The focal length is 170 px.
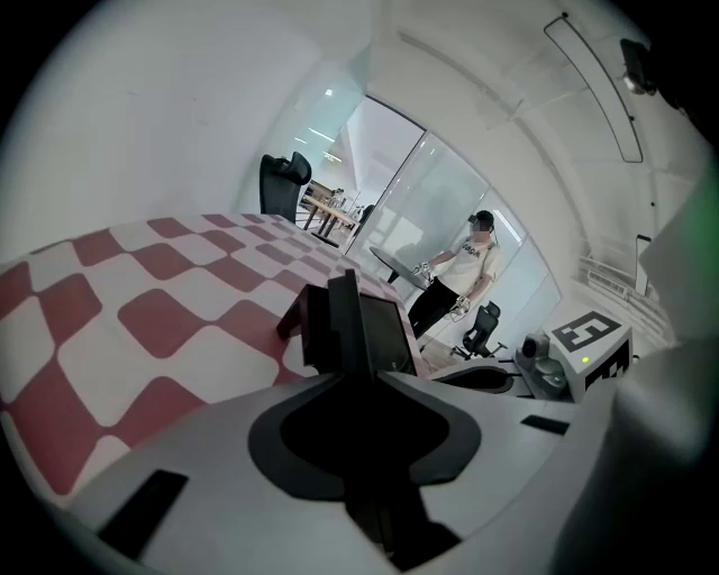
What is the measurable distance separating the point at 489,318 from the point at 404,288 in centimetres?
133.3

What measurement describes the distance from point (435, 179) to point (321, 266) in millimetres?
2200

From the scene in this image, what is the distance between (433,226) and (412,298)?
1063mm

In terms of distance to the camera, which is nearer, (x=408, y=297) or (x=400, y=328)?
(x=400, y=328)

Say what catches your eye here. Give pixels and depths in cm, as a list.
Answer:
- person (465, 267): 156.3 cm
- office chair (487, 329): 206.5 cm

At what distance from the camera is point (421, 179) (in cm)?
184.9

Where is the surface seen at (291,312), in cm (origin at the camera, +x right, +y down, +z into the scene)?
(-6.7, 2.4, 16.2)

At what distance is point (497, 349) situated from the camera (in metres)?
2.387

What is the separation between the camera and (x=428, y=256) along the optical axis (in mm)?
2235

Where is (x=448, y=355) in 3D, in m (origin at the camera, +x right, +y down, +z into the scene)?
(1.529, 1.141, 2.575)

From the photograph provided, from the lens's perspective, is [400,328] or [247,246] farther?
[247,246]

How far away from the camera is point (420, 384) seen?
0.080 meters

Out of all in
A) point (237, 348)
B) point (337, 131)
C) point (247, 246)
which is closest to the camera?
point (237, 348)

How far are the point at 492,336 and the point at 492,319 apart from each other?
111.2 centimetres

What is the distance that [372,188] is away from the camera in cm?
243.5

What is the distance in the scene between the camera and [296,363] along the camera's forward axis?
0.177m

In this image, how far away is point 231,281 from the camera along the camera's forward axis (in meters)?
0.216

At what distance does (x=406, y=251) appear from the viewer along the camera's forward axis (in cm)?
222.4
